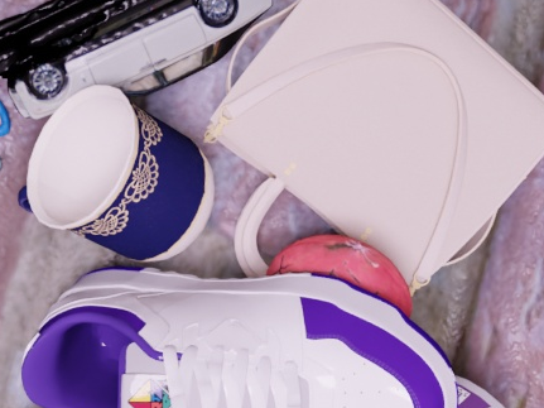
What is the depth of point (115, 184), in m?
0.65
